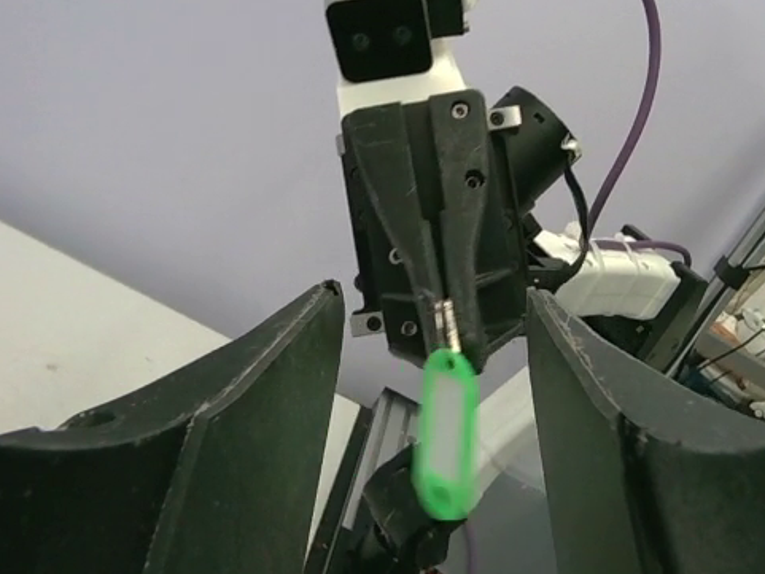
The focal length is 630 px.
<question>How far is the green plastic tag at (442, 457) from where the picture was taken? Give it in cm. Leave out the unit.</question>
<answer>16.9</answer>
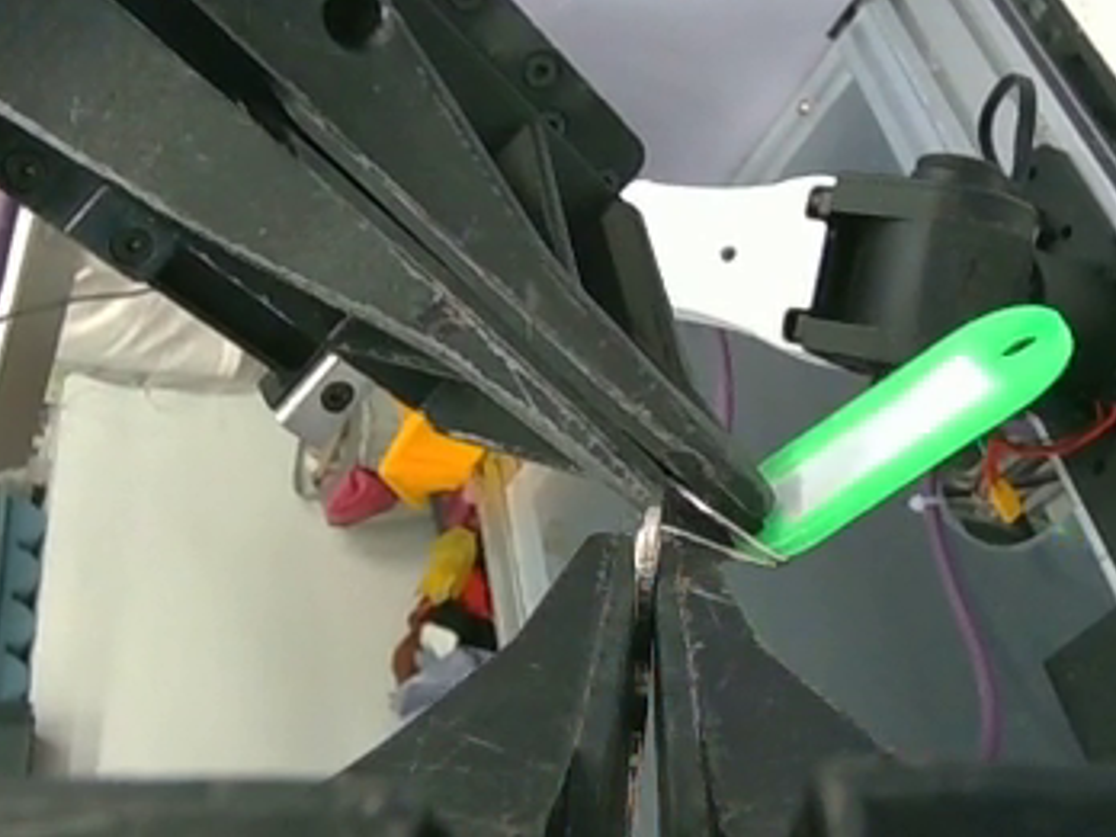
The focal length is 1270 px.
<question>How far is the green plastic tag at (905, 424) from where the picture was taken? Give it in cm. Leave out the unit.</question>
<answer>15.5</answer>
